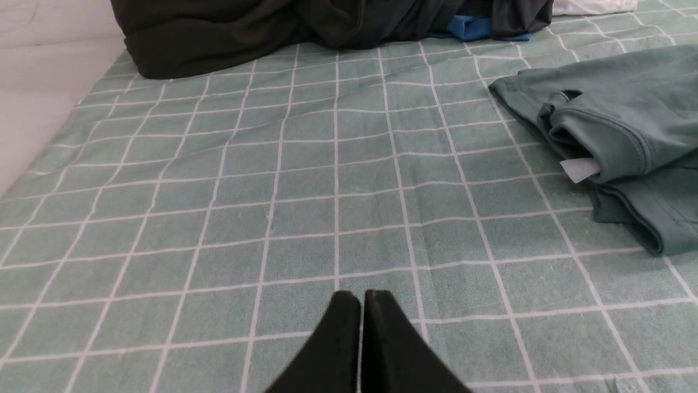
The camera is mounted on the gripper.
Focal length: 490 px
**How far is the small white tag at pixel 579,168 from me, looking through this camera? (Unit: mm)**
301 mm

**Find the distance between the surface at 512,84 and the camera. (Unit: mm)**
445 mm

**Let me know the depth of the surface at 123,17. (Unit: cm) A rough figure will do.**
56 cm

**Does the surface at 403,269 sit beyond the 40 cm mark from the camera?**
No

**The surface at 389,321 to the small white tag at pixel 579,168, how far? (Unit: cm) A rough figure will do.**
25 cm

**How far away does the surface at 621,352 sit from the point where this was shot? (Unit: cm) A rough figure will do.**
24 cm

